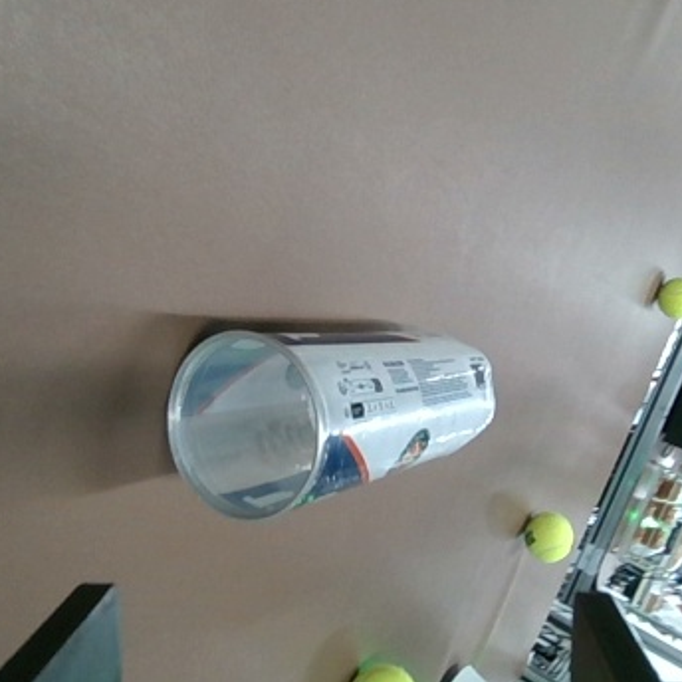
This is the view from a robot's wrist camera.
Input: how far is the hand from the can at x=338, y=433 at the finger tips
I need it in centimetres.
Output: 15.8 centimetres.
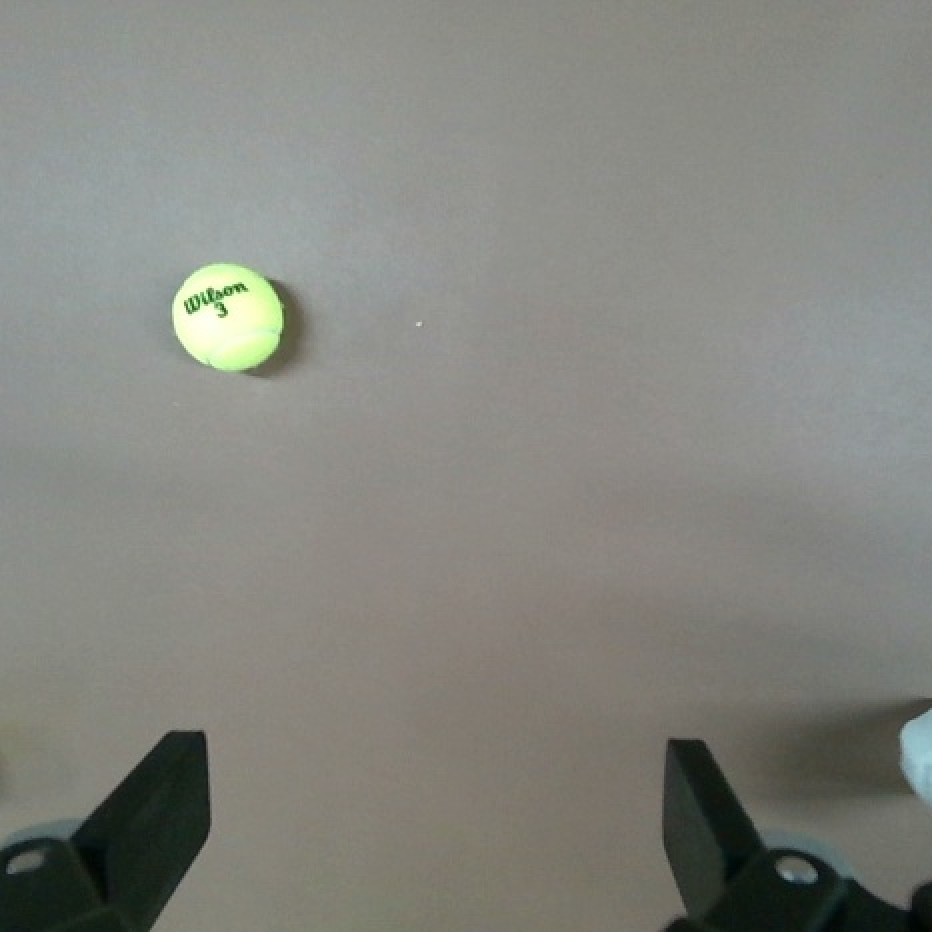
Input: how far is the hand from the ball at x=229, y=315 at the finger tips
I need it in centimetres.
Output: 39.1 centimetres.
